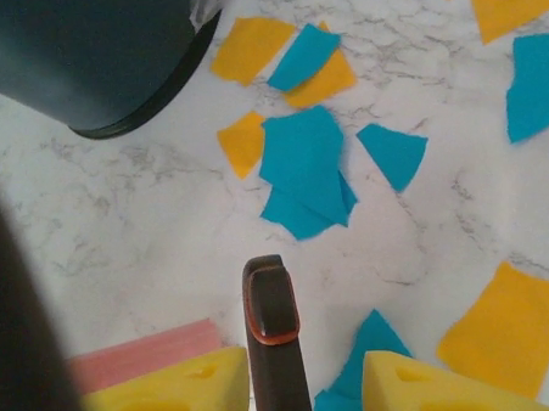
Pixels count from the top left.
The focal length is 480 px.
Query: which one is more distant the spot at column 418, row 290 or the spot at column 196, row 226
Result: Looks like the spot at column 196, row 226.
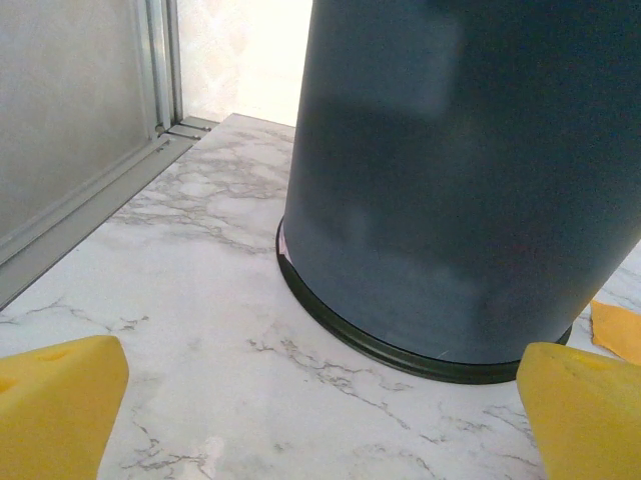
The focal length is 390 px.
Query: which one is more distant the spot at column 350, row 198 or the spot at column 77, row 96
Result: Looks like the spot at column 77, row 96.
